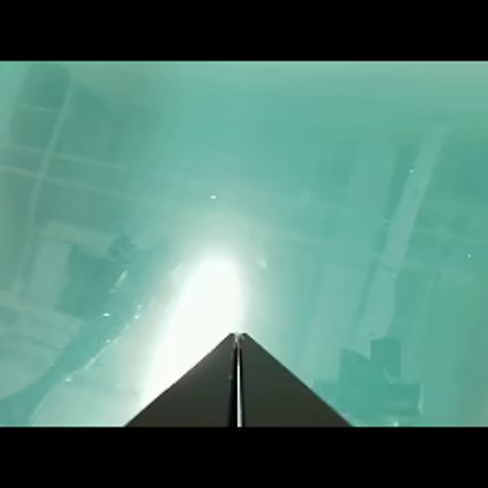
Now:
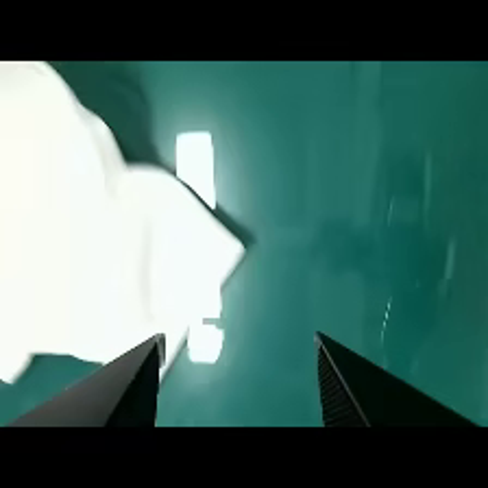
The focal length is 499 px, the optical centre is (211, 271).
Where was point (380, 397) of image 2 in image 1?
on the gripper
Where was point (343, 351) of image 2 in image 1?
on the gripper
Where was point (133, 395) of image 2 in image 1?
on the gripper
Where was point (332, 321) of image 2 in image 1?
out of view
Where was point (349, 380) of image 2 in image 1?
on the gripper
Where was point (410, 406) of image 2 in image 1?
on the gripper
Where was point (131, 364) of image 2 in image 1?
on the gripper
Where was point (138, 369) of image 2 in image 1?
on the gripper
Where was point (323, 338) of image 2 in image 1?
on the gripper
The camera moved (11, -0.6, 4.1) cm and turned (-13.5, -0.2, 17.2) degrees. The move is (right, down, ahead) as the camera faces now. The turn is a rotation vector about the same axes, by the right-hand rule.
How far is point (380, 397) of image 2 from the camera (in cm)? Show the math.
In image 1: it moves with the camera, so can't triangulate
Depth ≈ 11.6 cm
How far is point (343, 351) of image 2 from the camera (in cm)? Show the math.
In image 1: it moves with the camera, so can't triangulate
Depth ≈ 14.7 cm
